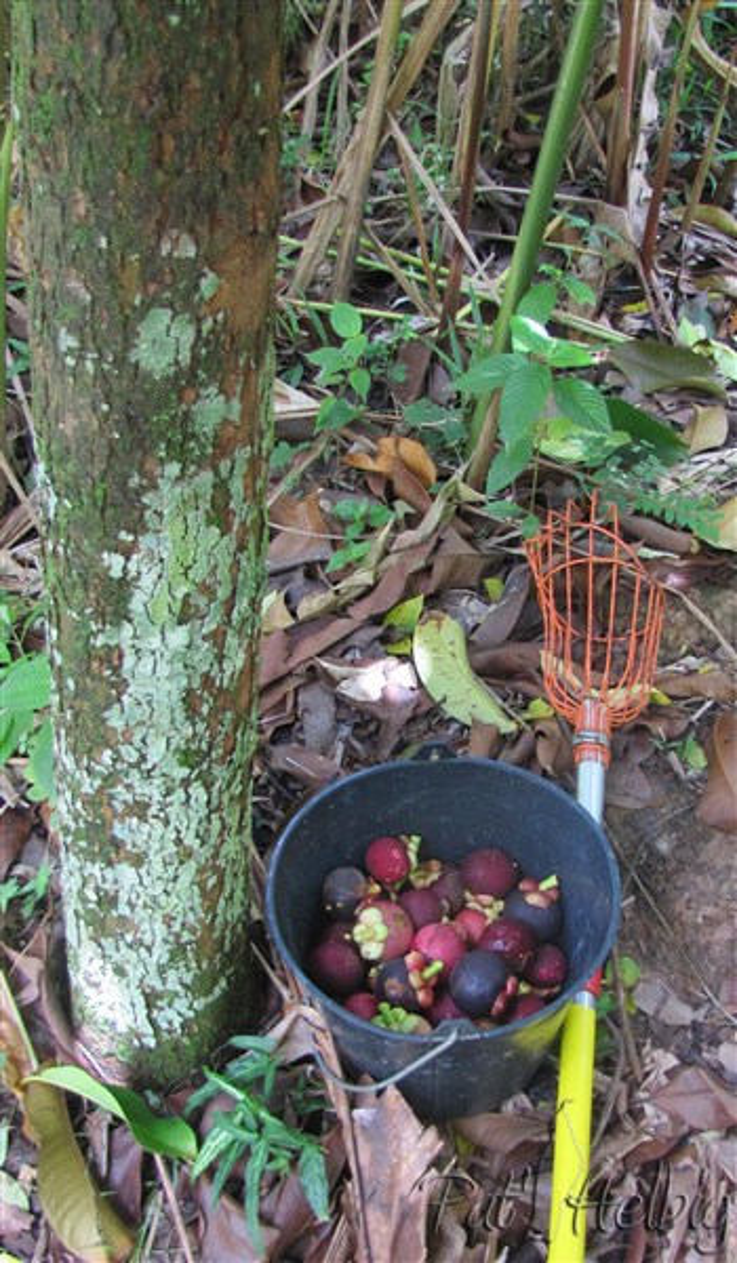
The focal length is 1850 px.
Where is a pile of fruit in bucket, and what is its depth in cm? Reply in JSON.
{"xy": [439, 937], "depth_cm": 174.3}
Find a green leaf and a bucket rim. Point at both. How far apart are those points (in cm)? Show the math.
Green leaf: at (127, 1110), depth ≈ 168.1 cm
Bucket rim: at (447, 1024), depth ≈ 159.0 cm
Difference across the image ≈ 30.3 cm
Depth difference = 168.1 − 159.0 = 9.1 cm
Distance = √(difference across the image² + depth difference²) = √(30.3² + 9.1²) = 31.6 cm
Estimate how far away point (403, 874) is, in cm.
182.9
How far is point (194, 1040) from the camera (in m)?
1.743
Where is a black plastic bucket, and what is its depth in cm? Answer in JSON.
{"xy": [447, 834], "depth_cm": 188.7}
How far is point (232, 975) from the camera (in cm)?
174.4
